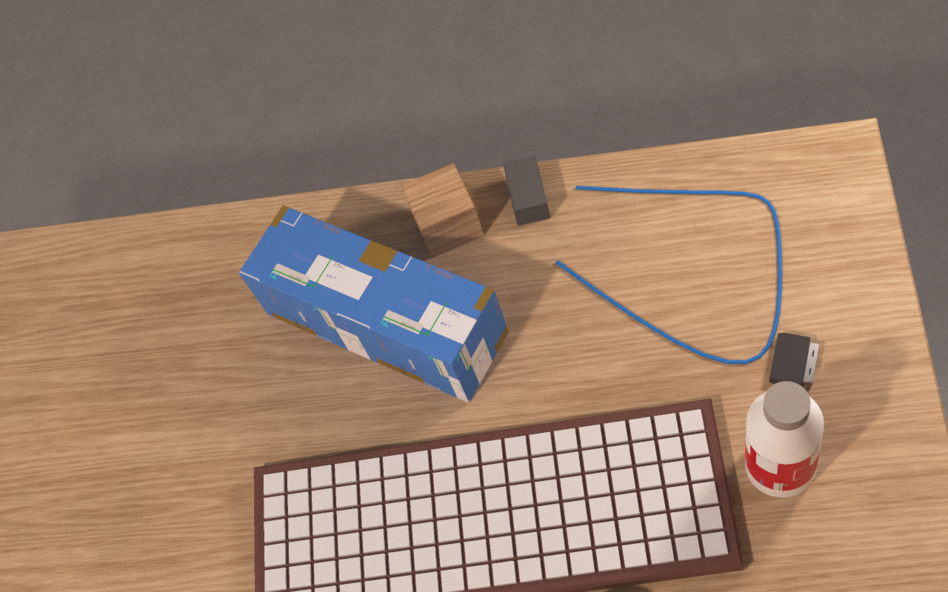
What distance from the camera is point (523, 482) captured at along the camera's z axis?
37.83 inches

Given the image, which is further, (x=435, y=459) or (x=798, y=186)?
(x=798, y=186)

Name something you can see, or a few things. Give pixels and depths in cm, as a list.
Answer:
- bottle (783, 440): 85.7 cm
- box (377, 302): 98.3 cm

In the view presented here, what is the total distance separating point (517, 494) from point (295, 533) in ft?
0.56

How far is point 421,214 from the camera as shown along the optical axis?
104.6 cm

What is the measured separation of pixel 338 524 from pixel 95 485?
0.22m

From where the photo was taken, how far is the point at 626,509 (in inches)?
36.80

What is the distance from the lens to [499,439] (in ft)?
3.22

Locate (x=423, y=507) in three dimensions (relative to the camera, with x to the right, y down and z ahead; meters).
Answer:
(-0.038, 0.158, 0.963)

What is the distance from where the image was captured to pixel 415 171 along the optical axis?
2024 mm

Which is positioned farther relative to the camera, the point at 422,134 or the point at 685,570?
the point at 422,134

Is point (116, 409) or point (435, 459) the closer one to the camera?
point (435, 459)

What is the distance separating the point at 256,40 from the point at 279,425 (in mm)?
1311

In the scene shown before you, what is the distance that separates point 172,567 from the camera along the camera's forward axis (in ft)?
3.26

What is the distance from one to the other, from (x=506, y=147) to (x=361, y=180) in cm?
23.6

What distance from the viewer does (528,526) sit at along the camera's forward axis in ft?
3.09

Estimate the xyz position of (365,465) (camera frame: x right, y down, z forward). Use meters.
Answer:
(-0.083, 0.130, 0.986)

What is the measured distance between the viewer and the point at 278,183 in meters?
2.06
